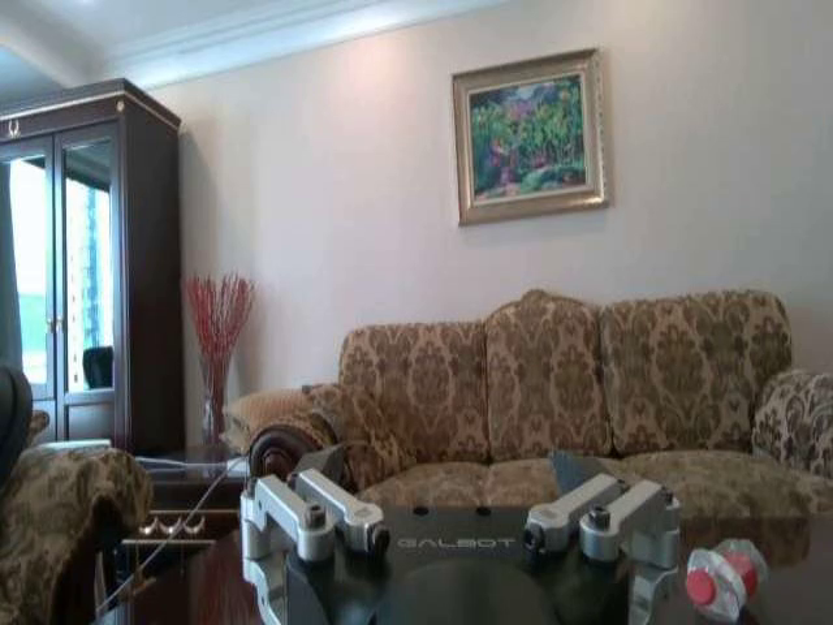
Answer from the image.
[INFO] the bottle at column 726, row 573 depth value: 548 millimeters
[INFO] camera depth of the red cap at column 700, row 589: 531 millimeters
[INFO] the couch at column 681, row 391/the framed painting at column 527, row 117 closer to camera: the couch
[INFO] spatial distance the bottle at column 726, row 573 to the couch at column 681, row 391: 1381 millimeters
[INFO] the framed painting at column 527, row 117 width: 770 millimeters
